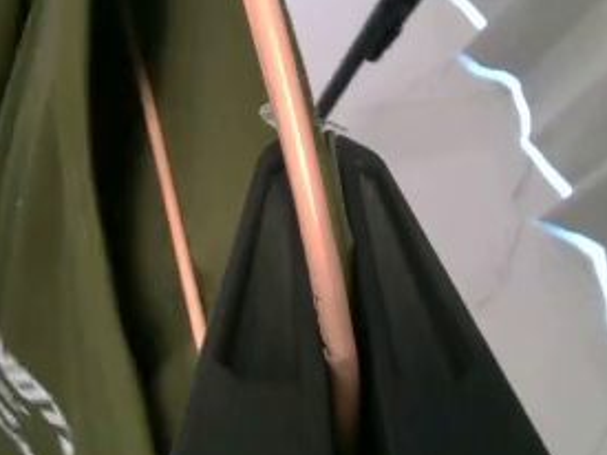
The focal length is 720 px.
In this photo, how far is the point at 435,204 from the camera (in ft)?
4.645

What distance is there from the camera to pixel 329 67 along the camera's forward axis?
4.778 feet

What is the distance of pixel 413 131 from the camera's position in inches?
58.02

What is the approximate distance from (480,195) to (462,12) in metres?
0.474

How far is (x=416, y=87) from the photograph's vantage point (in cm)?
152.3

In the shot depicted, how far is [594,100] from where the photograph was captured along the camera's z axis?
1.394m

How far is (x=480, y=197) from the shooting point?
4.782ft

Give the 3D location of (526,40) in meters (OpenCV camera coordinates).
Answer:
(0.464, -0.392, 1.502)

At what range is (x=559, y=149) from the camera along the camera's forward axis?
150.1cm

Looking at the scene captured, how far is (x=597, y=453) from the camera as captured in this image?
1.310 meters

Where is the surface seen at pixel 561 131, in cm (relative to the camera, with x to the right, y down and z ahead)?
(52.4, -19.8, 148.1)

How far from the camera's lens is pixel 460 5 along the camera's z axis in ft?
5.425

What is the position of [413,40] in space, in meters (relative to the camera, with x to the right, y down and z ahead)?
(0.242, -0.413, 1.572)
